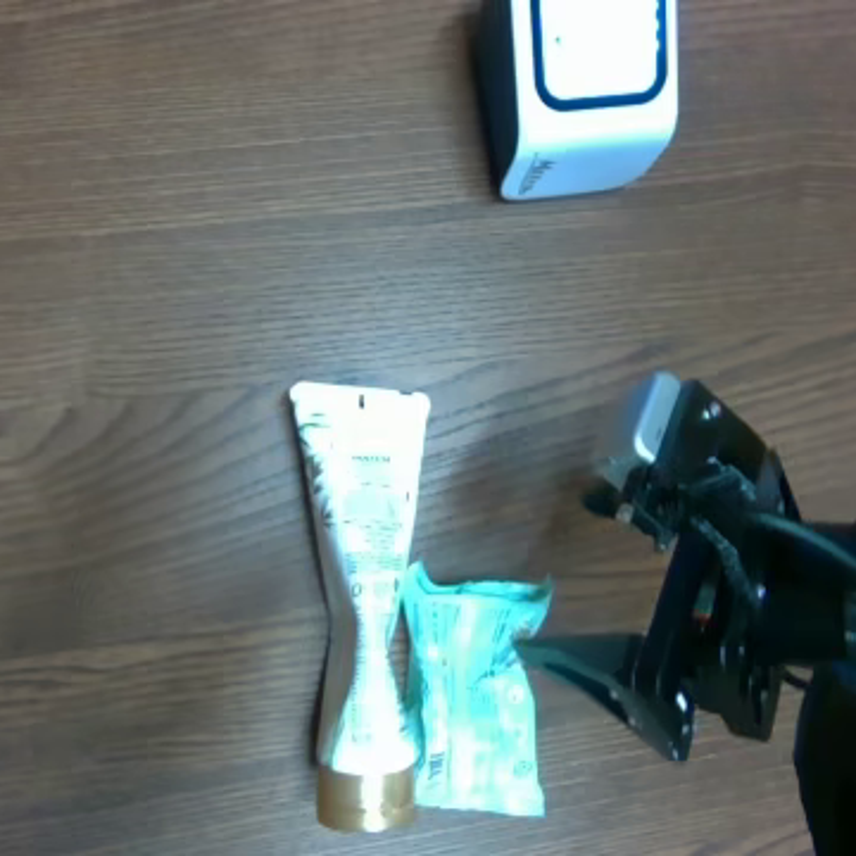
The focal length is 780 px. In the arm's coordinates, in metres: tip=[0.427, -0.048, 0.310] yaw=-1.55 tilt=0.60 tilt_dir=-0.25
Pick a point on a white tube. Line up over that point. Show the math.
White tube: at (362, 426)
Spot straight below the gripper: (270, 563)
Offset right in the image ≈ 0.042 m
Offset up in the image ≈ 0.070 m
Image right, in the arm's axes = (cos(yaw), sin(yaw)) = (cos(-1.55), sin(-1.55)) = (0.021, -1.000)
Image up, in the arm's axes = (-sin(yaw), cos(yaw)) = (1.000, 0.021)
Move = offset right · image right + offset up · image up = 0.042 · (0.021, -1.000) + 0.070 · (1.000, 0.021) = (0.071, -0.041) m
New position = tip + move = (0.427, -0.048) + (0.071, -0.041) = (0.498, -0.089) m
Distance to move = √(0.071² + (-0.041)²) = 0.082 m
Lined up already (within 0.02 m)? 0.082 ≥ 0.02, so no
